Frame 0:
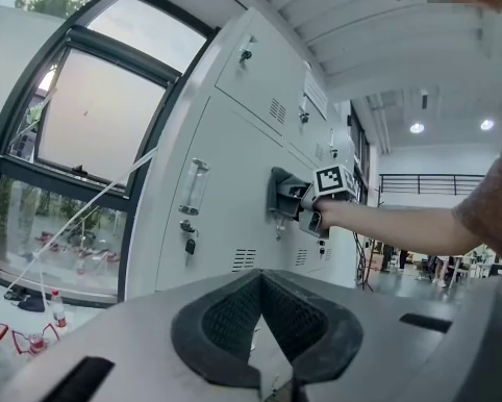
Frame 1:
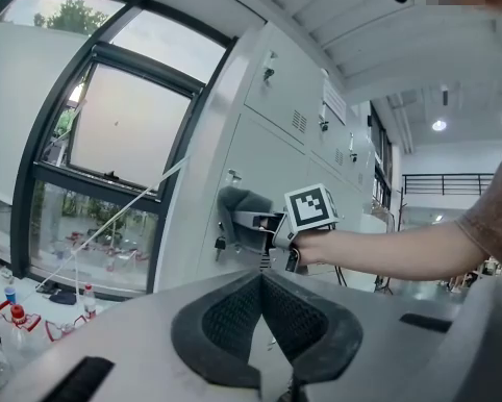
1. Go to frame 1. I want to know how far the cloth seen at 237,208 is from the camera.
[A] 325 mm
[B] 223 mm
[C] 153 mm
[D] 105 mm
A
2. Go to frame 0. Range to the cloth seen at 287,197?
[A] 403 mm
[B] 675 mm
A
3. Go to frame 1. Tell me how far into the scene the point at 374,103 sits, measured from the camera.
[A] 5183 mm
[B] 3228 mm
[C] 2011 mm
B
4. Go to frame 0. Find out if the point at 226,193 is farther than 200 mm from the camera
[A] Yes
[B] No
A
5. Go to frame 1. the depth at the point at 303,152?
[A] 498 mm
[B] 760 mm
A
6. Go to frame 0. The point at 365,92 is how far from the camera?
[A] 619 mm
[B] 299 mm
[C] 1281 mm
C
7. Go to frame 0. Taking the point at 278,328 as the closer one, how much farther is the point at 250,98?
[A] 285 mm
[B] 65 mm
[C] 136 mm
A
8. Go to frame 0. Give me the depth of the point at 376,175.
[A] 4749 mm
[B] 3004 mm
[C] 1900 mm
A
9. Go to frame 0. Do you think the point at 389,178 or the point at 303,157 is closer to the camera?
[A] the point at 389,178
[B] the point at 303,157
B
